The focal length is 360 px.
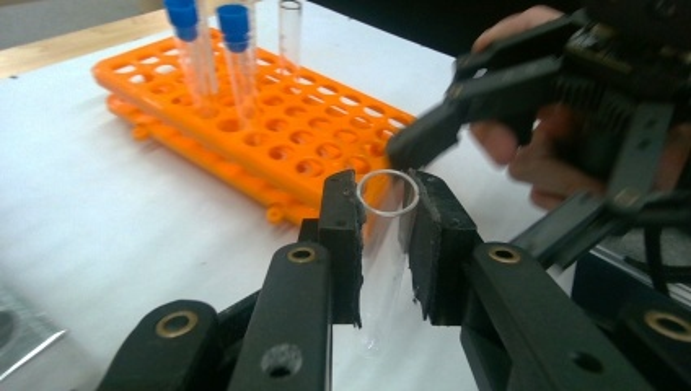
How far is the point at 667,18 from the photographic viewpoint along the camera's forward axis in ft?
0.38

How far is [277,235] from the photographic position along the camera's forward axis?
0.808 ft

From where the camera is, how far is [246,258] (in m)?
0.23

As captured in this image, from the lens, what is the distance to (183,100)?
10.26 inches

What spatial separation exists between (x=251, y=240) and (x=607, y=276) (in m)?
0.26

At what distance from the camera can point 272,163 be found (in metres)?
0.22

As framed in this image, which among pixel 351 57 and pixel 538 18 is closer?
pixel 538 18

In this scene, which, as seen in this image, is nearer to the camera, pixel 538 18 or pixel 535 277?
pixel 535 277

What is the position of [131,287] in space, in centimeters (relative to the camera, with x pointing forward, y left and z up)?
(20.6, 12.6, -5.4)

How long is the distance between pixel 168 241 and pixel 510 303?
22.5 centimetres

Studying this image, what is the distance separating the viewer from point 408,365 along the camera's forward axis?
198 millimetres

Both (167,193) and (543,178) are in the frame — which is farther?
(167,193)

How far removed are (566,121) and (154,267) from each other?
0.819 ft

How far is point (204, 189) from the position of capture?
10.45 inches

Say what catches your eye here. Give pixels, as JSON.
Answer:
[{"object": "clear open tube", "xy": [387, 245]}]

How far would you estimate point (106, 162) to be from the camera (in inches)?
10.68

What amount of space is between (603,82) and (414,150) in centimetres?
8.0

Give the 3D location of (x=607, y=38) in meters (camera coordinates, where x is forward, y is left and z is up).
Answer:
(0.142, -0.106, 0.064)
